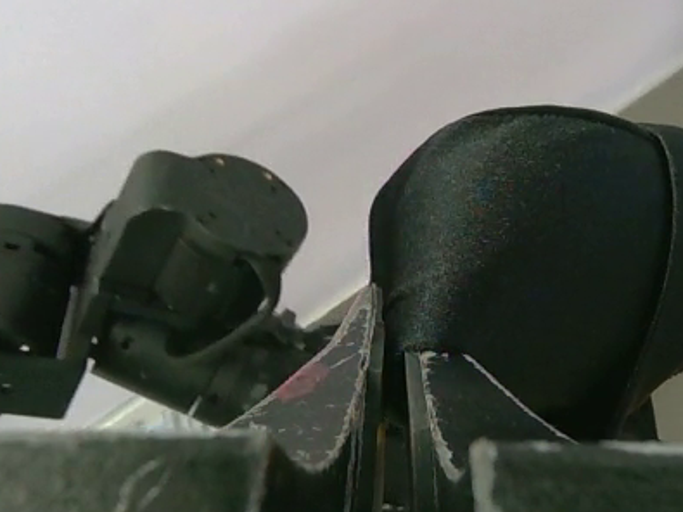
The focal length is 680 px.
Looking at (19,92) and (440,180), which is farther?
(19,92)

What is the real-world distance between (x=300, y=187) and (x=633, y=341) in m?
0.612

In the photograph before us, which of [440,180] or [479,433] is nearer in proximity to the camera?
[479,433]

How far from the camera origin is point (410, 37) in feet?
2.184

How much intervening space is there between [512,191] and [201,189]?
0.542 feet

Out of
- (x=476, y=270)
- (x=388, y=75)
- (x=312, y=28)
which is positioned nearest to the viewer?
(x=476, y=270)

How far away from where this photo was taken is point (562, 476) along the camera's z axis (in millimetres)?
32

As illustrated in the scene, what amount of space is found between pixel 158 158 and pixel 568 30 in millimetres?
593

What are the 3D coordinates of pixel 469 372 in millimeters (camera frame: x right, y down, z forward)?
(18, 17, 97)

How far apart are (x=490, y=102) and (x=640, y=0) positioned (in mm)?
213

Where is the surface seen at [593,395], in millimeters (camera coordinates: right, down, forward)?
(52, 29, 135)

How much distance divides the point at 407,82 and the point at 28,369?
511 mm

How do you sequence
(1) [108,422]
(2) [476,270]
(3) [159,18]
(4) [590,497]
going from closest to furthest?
(4) [590,497] → (2) [476,270] → (3) [159,18] → (1) [108,422]

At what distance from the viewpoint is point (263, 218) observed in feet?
0.907

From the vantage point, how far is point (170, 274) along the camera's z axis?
0.900 ft

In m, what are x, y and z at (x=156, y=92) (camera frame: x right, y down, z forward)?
(-0.165, -0.147, 0.620)

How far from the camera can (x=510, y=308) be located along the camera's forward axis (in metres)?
0.126

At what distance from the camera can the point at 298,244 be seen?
0.277 m

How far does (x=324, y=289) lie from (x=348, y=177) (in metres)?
0.157

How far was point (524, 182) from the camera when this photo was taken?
0.131 m

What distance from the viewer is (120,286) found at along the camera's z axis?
10.90 inches

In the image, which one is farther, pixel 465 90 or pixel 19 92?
pixel 465 90

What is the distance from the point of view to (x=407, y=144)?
744 millimetres
